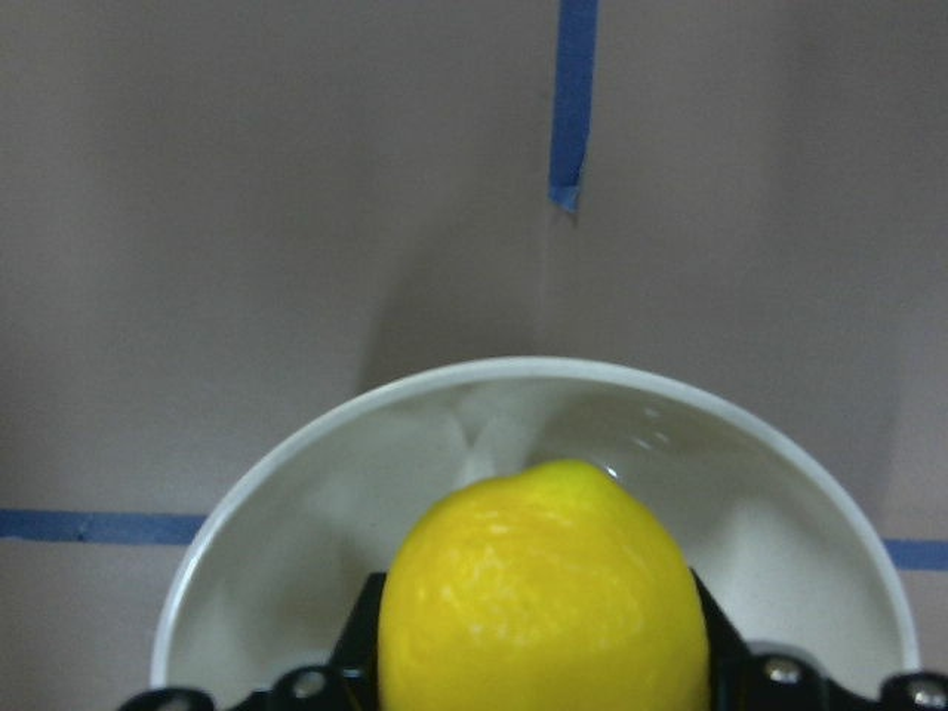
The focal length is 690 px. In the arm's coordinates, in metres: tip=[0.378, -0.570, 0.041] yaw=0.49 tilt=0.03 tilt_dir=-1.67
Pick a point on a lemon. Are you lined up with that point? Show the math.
Lemon: at (538, 593)
Going straight down, the gripper lands at: (527, 603)
Gap right in the image ≈ 0.002 m
Gap up in the image ≈ 0.012 m
Image right, in the arm's axes = (cos(yaw), sin(yaw)) = (cos(0.49), sin(0.49)) = (0.882, 0.471)
Image up, in the arm's axes = (-sin(yaw), cos(yaw)) = (-0.471, 0.882)
Move = gap right * image right + gap up * image up = 0.002 * (0.882, 0.471) + 0.012 * (-0.471, 0.882) = (-0.004, 0.012) m
New position = tip + move = (0.378, -0.570) + (-0.004, 0.012) = (0.374, -0.558) m
Length of the move = sqrt((-0.004)^2 + 0.012^2) = 0.013 m
Lined up (within 0.02 m)? 0.013 < 0.02, so yes
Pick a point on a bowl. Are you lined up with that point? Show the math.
Bowl: at (455, 422)
Going straight down, the gripper lands at: (527, 603)
Gap right in the image ≈ -0.018 m
Gap up in the image ≈ 0.030 m
Image right, in the arm's axes = (cos(yaw), sin(yaw)) = (cos(0.49), sin(0.49)) = (0.882, 0.471)
Image up, in the arm's axes = (-sin(yaw), cos(yaw)) = (-0.471, 0.882)
Move = gap right * image right + gap up * image up = -0.018 * (0.882, 0.471) + 0.030 * (-0.471, 0.882) = (-0.030, 0.018) m
New position = tip + move = (0.378, -0.570) + (-0.030, 0.018) = (0.348, -0.552) m
Length of the move = sqrt((-0.030)^2 + 0.018^2) = 0.035 m
Lined up (within 0.02 m)? 0.035 >= 0.02, so no
